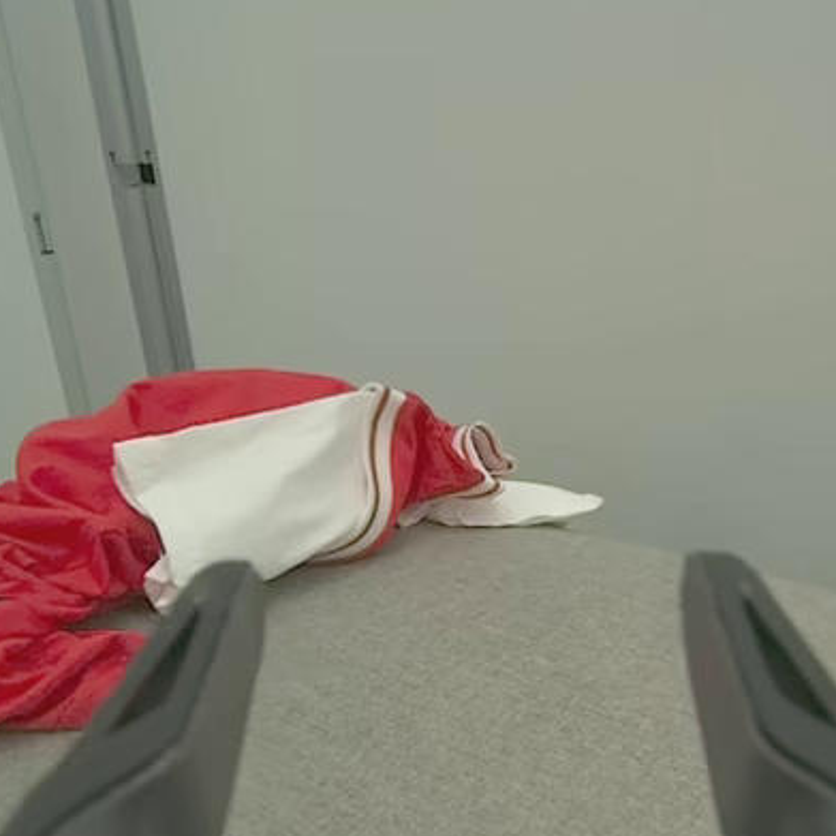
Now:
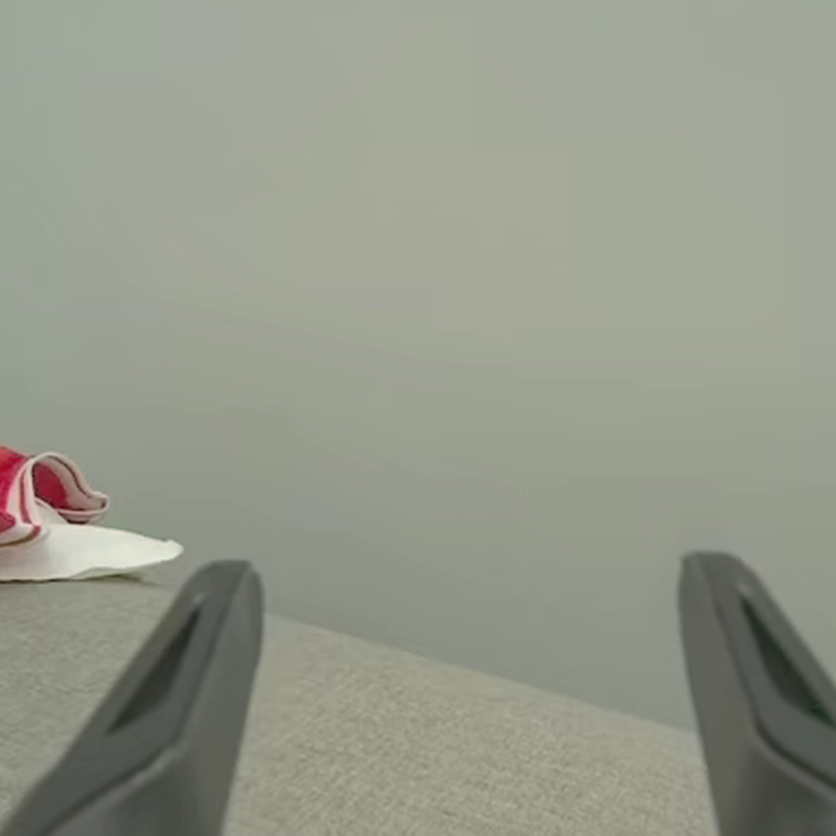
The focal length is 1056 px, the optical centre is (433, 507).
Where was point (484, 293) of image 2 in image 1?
out of view
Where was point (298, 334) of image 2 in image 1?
[651, 313]
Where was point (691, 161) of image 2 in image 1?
out of view
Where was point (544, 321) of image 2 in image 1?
out of view
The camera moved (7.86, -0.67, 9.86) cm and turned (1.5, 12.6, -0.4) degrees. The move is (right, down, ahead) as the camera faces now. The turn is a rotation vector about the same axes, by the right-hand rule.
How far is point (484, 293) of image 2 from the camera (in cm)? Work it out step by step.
Same point in image 1: out of view, so can't triangulate
Depth ≈ 64.1 cm
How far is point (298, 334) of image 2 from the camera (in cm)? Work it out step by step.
Same point in image 1: (651, 313)
Lens distortion: small
Corrected for the turn = (651, 313) rotated by (-1.5, -12.6, 0.4) degrees = (417, 346)
Shift in x = 417 - 298 = 119 px
Pixels from centre = 417 - 433 = -16 px
Depth = (focal length * move right - pixels from centre * move ahead) / shift = (1056 * 7.86 - (-16) * 9.86) / 119 = (8300.16 - (-157.76)) / 119 = 8457.92 / 119 = 71.1 cm
